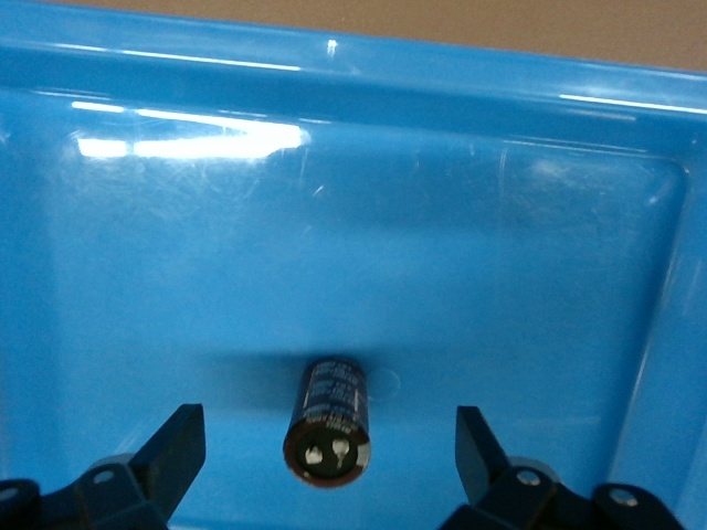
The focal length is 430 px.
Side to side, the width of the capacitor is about 1.0 in.
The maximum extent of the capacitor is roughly 2.0 in.
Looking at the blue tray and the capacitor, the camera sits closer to the capacitor.
